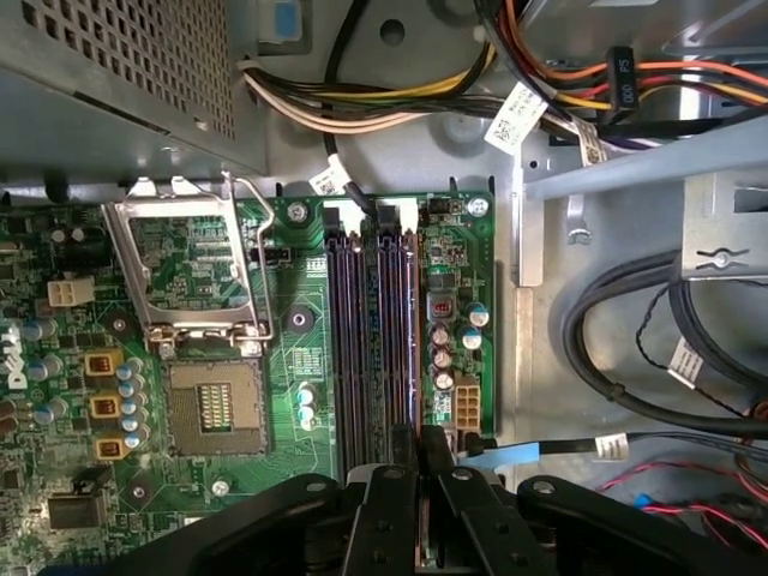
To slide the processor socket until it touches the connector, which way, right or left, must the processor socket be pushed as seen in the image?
right
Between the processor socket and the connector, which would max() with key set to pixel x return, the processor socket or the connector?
the connector
